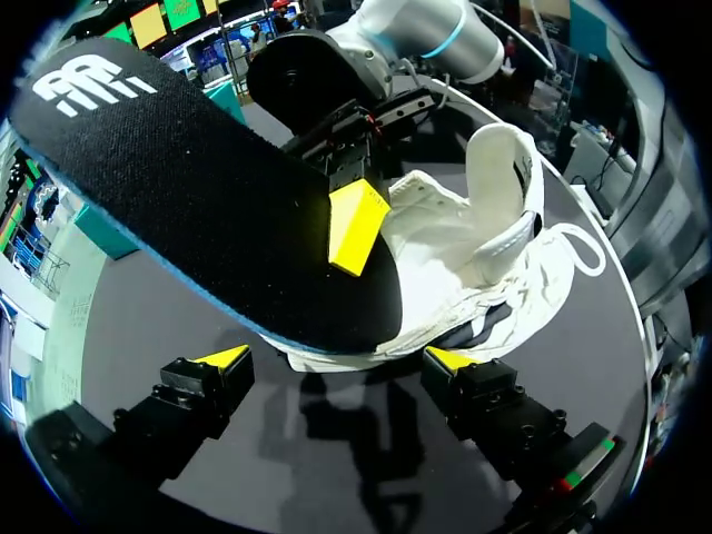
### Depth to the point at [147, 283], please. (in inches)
10.6

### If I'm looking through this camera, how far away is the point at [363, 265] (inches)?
4.3

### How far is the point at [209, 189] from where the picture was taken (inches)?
2.4

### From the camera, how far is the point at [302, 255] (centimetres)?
8.8

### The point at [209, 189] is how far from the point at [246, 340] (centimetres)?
18.7

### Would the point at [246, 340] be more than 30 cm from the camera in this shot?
No

